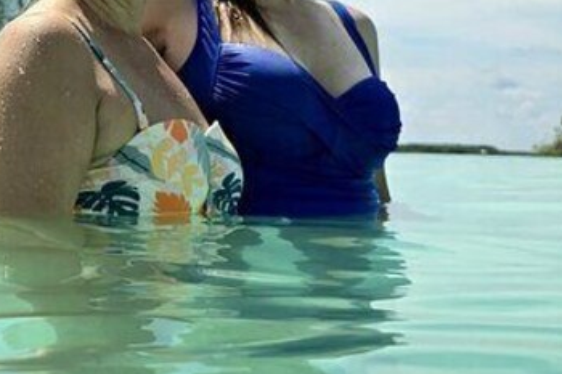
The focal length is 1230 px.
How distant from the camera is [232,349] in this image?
2026mm

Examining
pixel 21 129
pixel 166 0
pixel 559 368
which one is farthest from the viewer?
pixel 166 0

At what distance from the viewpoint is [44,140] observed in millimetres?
2884

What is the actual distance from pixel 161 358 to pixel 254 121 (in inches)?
81.3

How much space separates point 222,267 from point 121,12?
858mm

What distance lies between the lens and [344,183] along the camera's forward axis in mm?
4260

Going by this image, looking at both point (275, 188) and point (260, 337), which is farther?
point (275, 188)

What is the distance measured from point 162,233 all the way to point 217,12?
3.45ft

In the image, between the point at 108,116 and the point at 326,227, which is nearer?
the point at 108,116

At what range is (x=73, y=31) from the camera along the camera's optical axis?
2956 millimetres

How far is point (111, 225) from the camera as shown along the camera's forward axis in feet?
10.5

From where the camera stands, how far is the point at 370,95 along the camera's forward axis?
416cm

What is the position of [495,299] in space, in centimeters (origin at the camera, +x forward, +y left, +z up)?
(287, -48, -25)

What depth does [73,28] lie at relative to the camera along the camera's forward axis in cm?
297

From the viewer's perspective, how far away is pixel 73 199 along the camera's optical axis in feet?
9.93

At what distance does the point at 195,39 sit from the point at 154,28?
0.14 meters

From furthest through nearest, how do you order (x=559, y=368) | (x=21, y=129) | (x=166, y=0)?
(x=166, y=0) > (x=21, y=129) > (x=559, y=368)

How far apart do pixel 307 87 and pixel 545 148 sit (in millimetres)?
22595

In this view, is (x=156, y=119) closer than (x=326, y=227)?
Yes

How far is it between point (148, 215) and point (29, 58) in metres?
0.66

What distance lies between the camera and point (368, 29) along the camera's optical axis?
14.8 ft

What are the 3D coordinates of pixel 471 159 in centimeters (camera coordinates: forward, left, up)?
(1706, -255, 38)

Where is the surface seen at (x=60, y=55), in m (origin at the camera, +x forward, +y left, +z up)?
(2.87, 0.52, 0.31)
